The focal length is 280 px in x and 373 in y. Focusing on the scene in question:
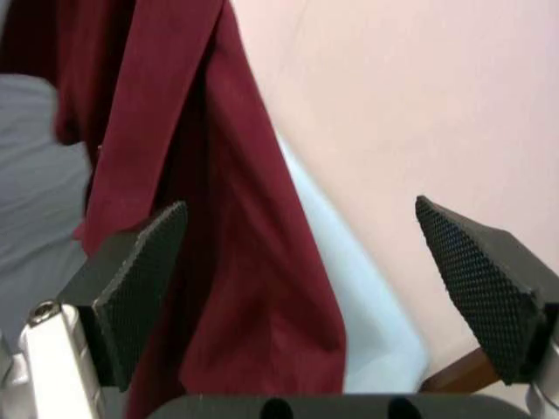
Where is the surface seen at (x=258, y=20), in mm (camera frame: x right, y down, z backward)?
(-53, -415, -826)

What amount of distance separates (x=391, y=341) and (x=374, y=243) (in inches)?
7.48

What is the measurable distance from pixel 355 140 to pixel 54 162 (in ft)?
2.87

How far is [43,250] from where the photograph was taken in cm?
71.9

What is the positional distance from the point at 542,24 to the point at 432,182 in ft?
0.85

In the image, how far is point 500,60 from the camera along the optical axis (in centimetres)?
51.5

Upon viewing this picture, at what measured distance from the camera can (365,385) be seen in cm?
59.1

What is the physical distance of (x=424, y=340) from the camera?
27.88 inches

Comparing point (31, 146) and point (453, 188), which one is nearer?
point (453, 188)

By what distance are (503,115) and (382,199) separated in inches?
10.38

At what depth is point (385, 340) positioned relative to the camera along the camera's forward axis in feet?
2.06

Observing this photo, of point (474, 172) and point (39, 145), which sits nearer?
point (474, 172)

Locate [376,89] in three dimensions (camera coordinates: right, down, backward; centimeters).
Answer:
(23.0, -21.2, -66.0)

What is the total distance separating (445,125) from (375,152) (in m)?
0.15

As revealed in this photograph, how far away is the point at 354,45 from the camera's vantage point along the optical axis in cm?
67.3

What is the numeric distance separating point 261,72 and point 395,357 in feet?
2.20

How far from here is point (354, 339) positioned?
2.098 feet

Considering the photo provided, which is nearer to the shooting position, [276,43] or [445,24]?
[445,24]

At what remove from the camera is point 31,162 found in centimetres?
81.9

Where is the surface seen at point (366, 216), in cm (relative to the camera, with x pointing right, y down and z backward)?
(23.0, 0.8, -74.0)

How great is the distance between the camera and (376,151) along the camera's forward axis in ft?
2.26
